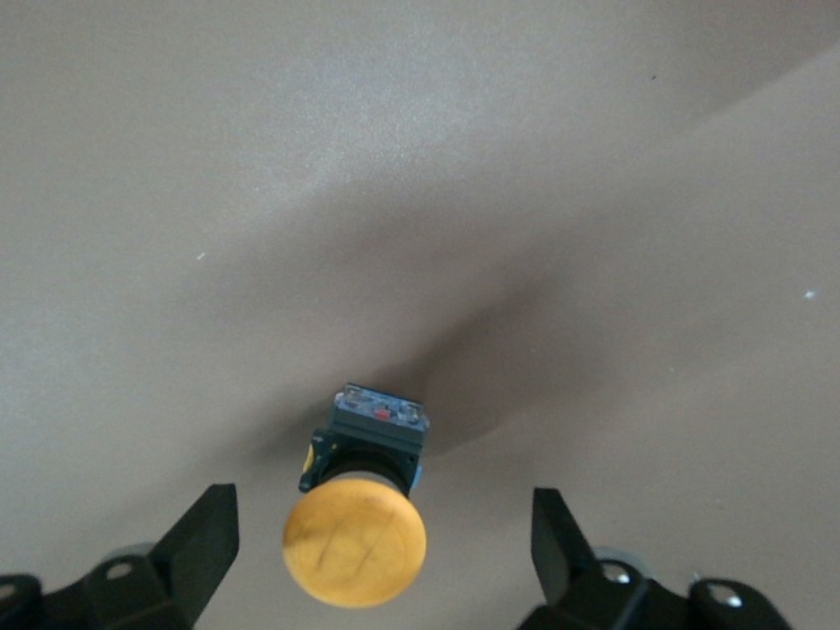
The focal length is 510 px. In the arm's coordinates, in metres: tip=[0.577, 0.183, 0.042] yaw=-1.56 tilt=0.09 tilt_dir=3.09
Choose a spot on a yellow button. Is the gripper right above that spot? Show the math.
Yellow button: pixel (355, 538)
Where the gripper would land: (389, 501)
Offset right in the image ≈ -0.007 m
Offset up in the image ≈ 0.007 m (measured in the arm's xy plane; from this camera angle, the point appears below the landing spot)
Image right, in the arm's axes = (cos(yaw), sin(yaw)) = (cos(-1.56), sin(-1.56)) = (0.011, -1.000)
Image up, in the arm's axes = (-sin(yaw), cos(yaw)) = (1.000, 0.011)
Move = offset right × image right + offset up × image up = -0.007 × (0.011, -1.000) + 0.007 × (1.000, 0.011) = (0.007, 0.007) m
New position = tip + move = (0.577, 0.183) + (0.007, 0.007) = (0.584, 0.190) m
Distance to move = √(0.007² + 0.007²) = 0.010 m
Lined up (within 0.02 m)? 0.010 < 0.02, so yes
